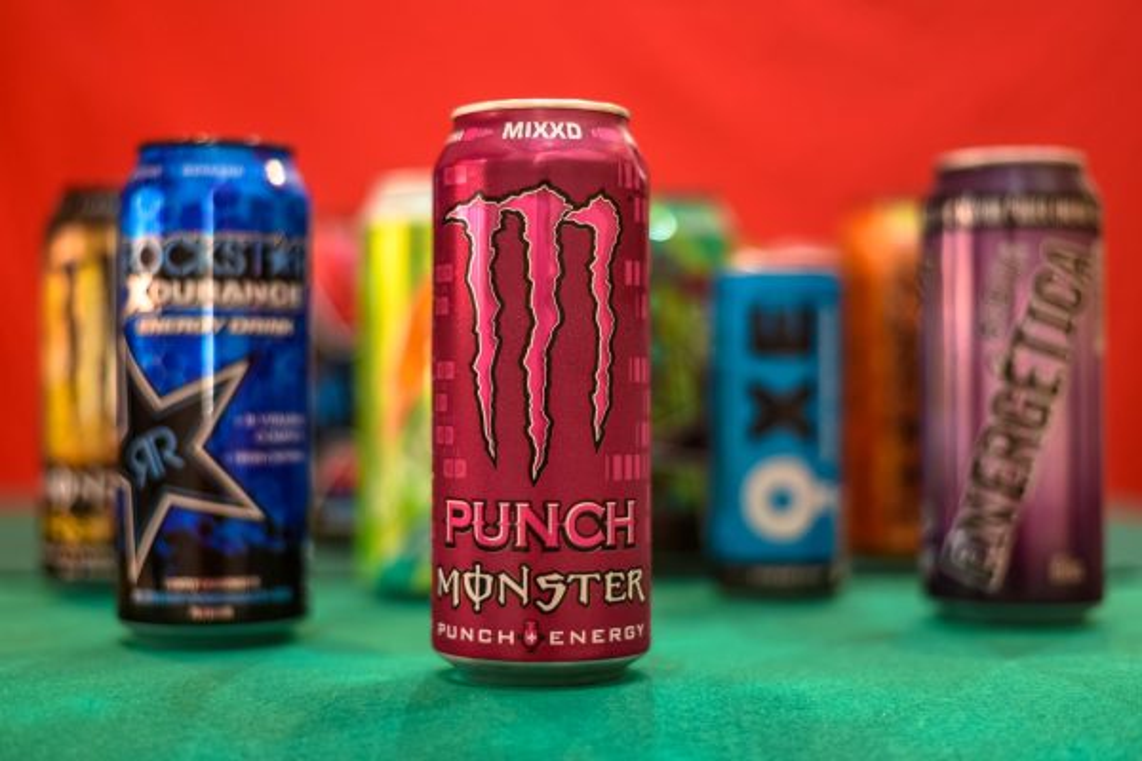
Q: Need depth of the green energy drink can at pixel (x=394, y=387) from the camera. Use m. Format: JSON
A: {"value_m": 0.988}
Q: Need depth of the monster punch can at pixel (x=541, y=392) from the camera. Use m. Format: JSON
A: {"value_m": 0.753}
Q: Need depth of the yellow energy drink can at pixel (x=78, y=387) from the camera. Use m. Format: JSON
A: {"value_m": 0.979}
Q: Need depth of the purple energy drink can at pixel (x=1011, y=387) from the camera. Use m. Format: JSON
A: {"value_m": 0.891}
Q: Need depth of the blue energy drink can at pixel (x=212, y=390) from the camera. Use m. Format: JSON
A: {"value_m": 0.830}
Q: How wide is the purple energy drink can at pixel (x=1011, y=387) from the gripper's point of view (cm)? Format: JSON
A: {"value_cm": 6.3}
